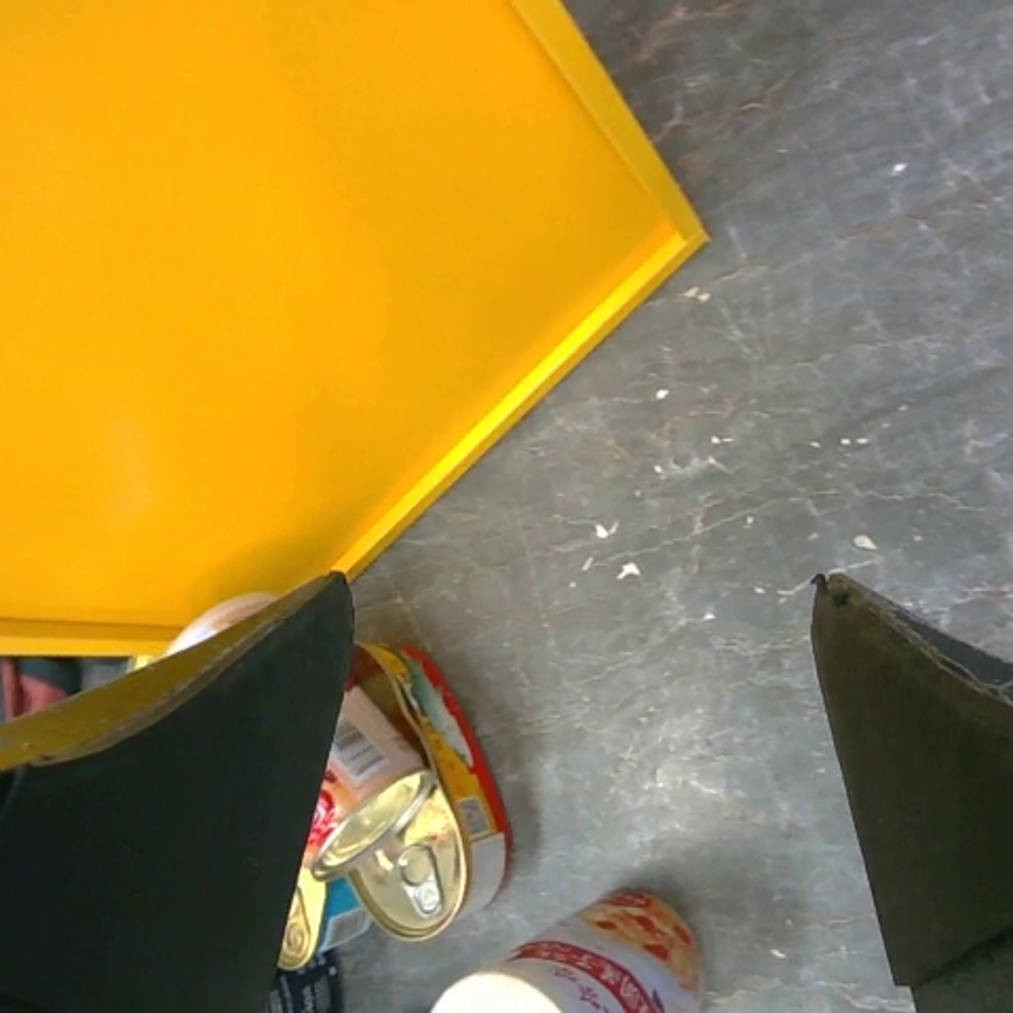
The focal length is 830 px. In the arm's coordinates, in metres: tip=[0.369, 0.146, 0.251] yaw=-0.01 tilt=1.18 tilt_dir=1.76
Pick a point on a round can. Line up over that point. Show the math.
Round can: pixel (619, 959)
Going straight down, the gripper lands at: (816, 666)
Offset right in the image: about -0.068 m
Offset up in the image: about -0.110 m
Image right, in the arm's axes = (cos(yaw), sin(yaw)) = (cos(-0.01), sin(-0.01)) = (1.000, -0.010)
Image up, in the arm's axes = (-sin(yaw), cos(yaw)) = (0.010, 1.000)
Move = offset right * image right + offset up * image up = -0.068 * (1.000, -0.010) + (-0.110) * (0.010, 1.000) = (-0.069, -0.109) m
Target = tip + move = (0.369, 0.146) + (-0.069, -0.109) = (0.300, 0.037) m
Length of the move = sqrt((-0.069)^2 + (-0.109)^2) = 0.129 m
Lined up to begin with (within 0.02 m)? 0.129 >= 0.02, so no
